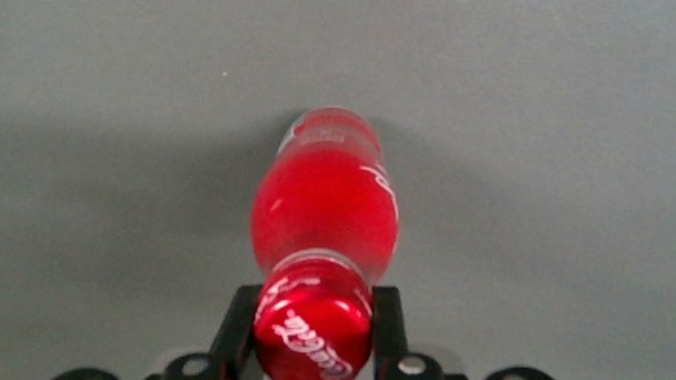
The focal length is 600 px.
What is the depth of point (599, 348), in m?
0.36
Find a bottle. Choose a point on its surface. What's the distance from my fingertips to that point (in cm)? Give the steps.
Where the fingertips would meet: pixel (310, 319), depth ≈ 15.5 cm
Bottle: pixel (325, 214), depth ≈ 16.8 cm
Forward = object depth − fingertip depth = 16.8 − 15.5 = 1.3 cm
Right of the fingertips ≈ 0.4 cm
Down from the fingertips ≈ -2.5 cm
Distance = √(forward² + right² + down²) = √(1.3² + 0.4² + (-2.5)²) = 2.8 cm
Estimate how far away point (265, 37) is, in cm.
33.3
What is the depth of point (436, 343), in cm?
36.0
